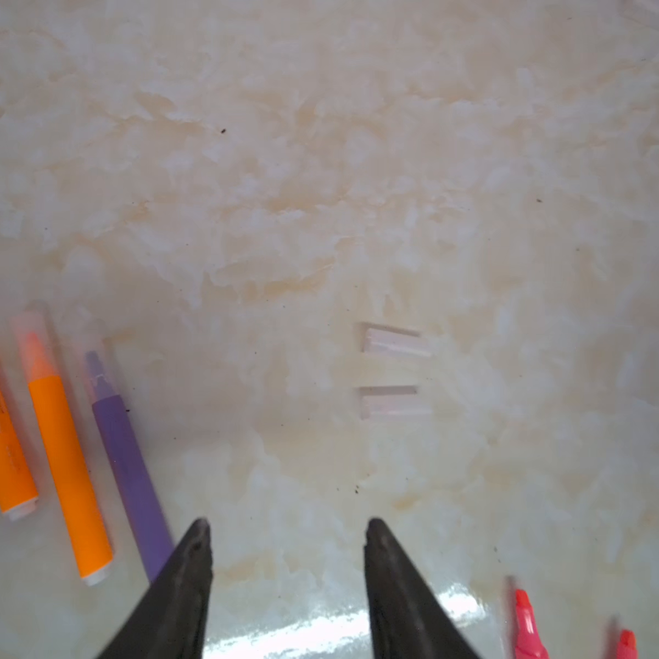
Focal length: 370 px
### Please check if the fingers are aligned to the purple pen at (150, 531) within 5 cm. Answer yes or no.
no

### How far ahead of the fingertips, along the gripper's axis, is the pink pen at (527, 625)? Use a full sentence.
The forward distance from the fingertips along the gripper's pointing direction to the pink pen at (527, 625) is 4.2 cm.

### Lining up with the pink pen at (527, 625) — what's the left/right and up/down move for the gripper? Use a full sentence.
To face the pink pen at (527, 625) head-on, the hand should translate 12.4 cm to the right and 12.6 cm down.

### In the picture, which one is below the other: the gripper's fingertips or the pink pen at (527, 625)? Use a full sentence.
The pink pen at (527, 625) appears below the gripper's fingertips in the picture.

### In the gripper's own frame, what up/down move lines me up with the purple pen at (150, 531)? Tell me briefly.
You'd move 7.9 cm down.

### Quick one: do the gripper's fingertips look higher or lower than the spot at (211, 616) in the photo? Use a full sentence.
In the photo, the gripper's fingertips appear higher than the spot at (211, 616).

